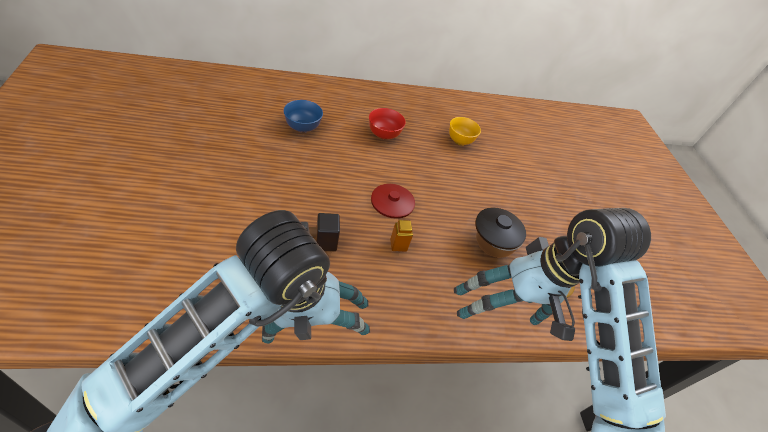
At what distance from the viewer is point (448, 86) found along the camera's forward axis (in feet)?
8.105

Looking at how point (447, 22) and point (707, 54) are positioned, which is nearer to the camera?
point (447, 22)

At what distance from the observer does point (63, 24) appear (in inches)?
80.26

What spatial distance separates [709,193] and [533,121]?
2005 millimetres

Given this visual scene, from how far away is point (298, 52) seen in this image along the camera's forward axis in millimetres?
2241

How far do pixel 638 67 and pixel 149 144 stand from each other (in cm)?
255.7

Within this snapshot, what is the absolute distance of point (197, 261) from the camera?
845 mm

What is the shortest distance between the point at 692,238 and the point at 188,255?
4.021ft

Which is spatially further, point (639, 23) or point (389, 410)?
point (639, 23)

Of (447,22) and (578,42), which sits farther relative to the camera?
(578,42)

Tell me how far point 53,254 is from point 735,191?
335.3 centimetres

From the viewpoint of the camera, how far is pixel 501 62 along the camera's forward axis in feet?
7.815

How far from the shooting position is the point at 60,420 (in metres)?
0.392

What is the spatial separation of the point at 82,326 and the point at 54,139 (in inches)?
19.54

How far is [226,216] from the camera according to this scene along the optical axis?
0.927 meters

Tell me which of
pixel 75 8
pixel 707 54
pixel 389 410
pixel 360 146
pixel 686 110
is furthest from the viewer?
pixel 686 110

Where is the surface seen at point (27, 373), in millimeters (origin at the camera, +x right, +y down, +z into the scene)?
(-1127, 498, 1384)

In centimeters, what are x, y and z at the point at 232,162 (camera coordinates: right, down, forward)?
(-35.7, -12.6, 103.2)

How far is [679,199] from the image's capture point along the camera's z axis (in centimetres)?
124.8

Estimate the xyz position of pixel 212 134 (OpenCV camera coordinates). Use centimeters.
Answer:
(-42.4, -20.1, 108.2)

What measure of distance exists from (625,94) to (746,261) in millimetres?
1786

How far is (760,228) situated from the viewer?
253.0 cm

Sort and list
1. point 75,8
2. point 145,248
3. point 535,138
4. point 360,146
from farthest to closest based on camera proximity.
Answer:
1. point 75,8
2. point 535,138
3. point 360,146
4. point 145,248
